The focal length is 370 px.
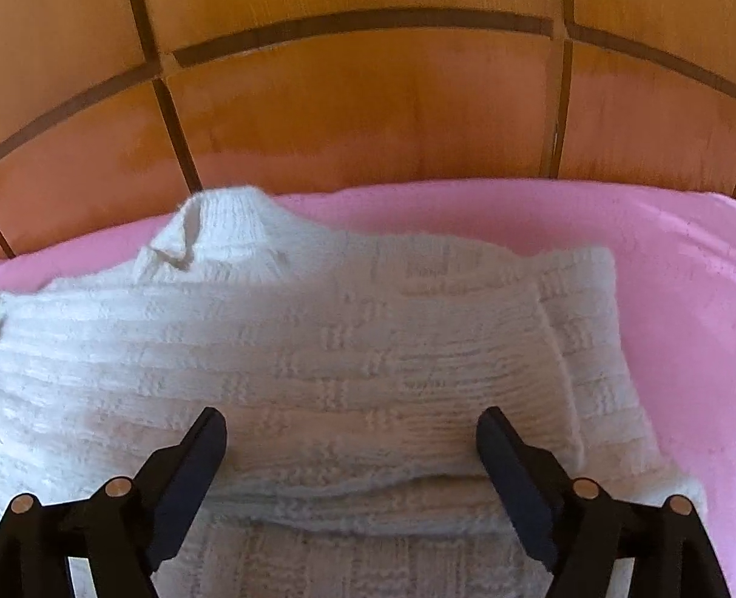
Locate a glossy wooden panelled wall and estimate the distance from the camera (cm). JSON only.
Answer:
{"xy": [349, 91], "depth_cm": 30.1}

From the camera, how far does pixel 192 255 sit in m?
0.239

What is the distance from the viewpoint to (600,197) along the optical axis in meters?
0.314

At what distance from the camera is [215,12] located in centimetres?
23.4

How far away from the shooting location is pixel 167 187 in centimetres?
35.1

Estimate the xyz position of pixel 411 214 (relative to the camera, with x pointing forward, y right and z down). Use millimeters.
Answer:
(299, 35, -69)

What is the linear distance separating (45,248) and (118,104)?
244mm

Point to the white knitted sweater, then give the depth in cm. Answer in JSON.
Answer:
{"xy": [288, 370], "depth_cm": 15.7}

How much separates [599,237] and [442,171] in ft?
0.556

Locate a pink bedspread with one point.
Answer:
[714, 335]

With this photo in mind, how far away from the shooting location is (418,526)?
0.335ft

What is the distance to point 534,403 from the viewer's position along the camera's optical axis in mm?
125

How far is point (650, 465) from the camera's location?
10.4 cm

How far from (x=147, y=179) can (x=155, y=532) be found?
0.389m

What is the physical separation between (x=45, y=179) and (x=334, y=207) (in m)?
0.371

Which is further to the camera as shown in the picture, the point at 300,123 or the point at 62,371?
the point at 300,123

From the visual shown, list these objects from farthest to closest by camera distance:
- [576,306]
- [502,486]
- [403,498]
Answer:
1. [576,306]
2. [403,498]
3. [502,486]

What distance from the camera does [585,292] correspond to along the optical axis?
160mm

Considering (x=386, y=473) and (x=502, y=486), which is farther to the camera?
(x=386, y=473)

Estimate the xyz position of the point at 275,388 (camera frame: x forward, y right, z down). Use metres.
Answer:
(0.151, -0.039, 0.038)
